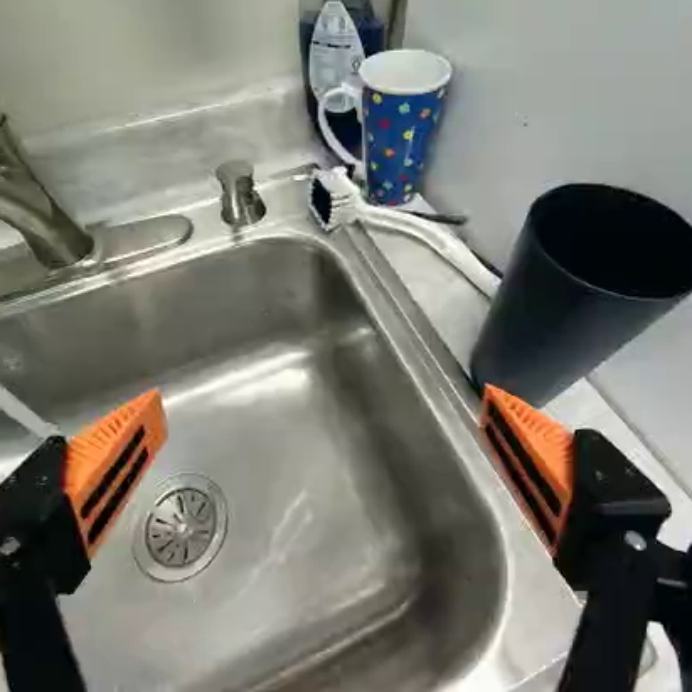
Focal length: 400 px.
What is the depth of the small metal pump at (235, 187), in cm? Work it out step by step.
Real span ~ 7.2 cm
Endpoints: (228, 163), (247, 225)
Apparent span = sqrt((247 - 228)**2 + (225 - 163)**2) = 65 px
Distance = focal length * real span / apparent span = 400 * 7.2 / 65 = 44.3 cm
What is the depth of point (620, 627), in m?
0.08
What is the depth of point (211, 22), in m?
0.42
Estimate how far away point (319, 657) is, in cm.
39.3
